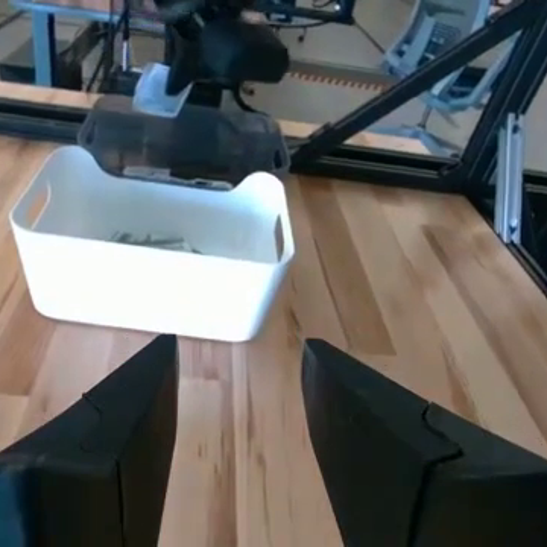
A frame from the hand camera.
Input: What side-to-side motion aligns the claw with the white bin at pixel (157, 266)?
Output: 4.2 cm to the left
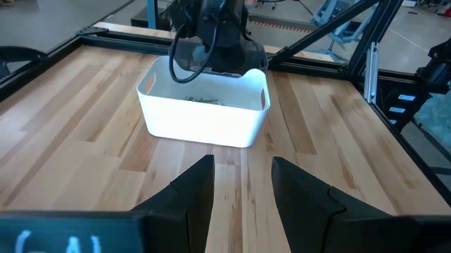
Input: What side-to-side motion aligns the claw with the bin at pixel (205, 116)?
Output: 4.1 cm to the left
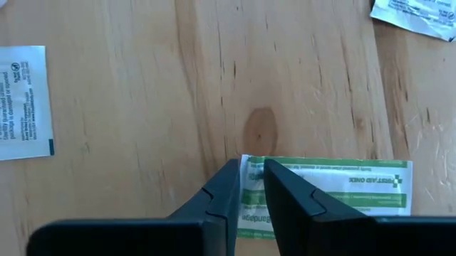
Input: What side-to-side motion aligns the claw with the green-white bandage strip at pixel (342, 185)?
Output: 4.3 cm to the right
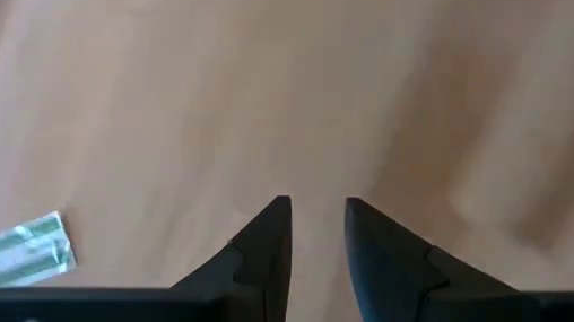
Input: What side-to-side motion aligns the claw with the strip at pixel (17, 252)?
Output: 17.2 cm to the left
